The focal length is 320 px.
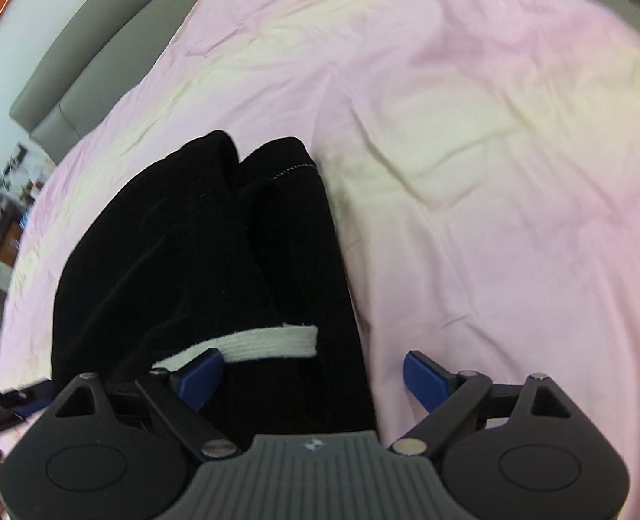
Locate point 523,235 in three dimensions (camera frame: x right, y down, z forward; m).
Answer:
(0.104, -0.014, 0.142)

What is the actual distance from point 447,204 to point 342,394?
0.379 feet

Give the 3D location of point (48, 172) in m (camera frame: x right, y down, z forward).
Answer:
(-1.563, -0.535, 1.337)

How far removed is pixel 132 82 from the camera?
0.925 metres

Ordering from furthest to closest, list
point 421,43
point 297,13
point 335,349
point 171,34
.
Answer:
point 171,34
point 297,13
point 421,43
point 335,349

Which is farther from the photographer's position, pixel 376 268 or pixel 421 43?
pixel 421 43

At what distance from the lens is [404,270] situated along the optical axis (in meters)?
0.169

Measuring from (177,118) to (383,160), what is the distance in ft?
1.366

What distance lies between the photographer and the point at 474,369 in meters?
0.128

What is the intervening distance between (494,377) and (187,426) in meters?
0.124

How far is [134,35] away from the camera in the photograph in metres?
0.819

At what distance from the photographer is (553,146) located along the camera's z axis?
15.4cm

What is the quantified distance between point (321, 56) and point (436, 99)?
0.196 m

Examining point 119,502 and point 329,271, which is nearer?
point 119,502

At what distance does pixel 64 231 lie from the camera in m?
0.596

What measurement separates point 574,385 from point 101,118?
4.864 feet

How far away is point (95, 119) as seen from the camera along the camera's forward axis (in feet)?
3.291

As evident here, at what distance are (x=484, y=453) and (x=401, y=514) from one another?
2.4 cm

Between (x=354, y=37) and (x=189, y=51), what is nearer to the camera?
(x=354, y=37)

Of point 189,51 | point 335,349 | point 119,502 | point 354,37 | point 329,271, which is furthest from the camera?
point 189,51

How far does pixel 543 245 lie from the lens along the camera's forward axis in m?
0.135

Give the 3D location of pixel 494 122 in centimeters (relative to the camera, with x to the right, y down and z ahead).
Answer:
(11.4, -9.1, 17.7)

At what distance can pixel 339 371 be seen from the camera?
0.138 metres
